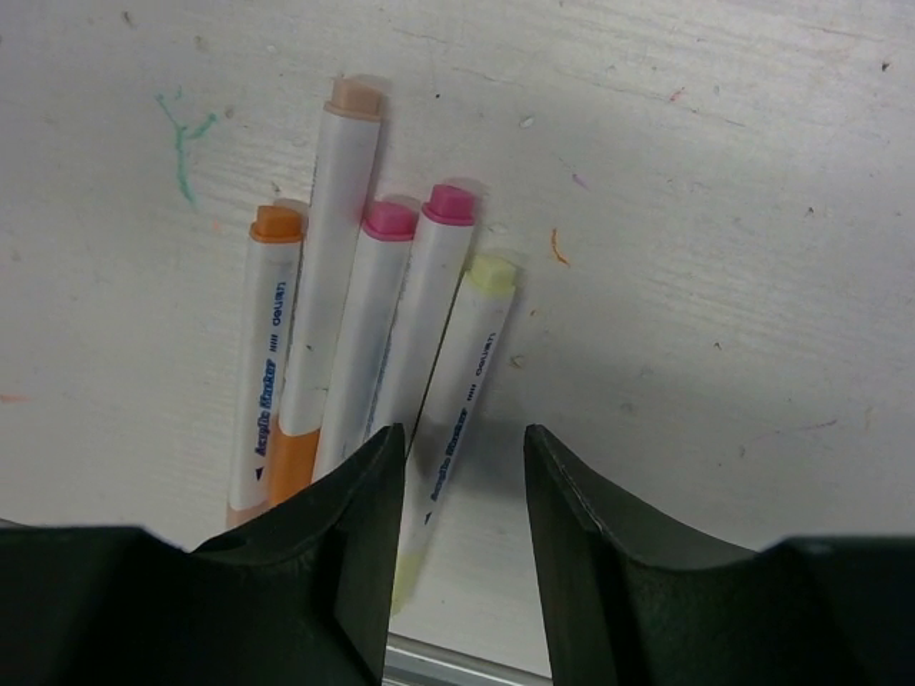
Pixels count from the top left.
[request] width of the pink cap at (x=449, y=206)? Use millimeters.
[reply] roughly 11 millimetres
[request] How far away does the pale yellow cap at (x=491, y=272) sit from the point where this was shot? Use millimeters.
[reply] roughly 133 millimetres
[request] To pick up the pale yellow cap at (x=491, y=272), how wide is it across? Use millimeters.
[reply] roughly 11 millimetres
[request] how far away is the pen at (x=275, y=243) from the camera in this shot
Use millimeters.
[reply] roughly 137 millimetres
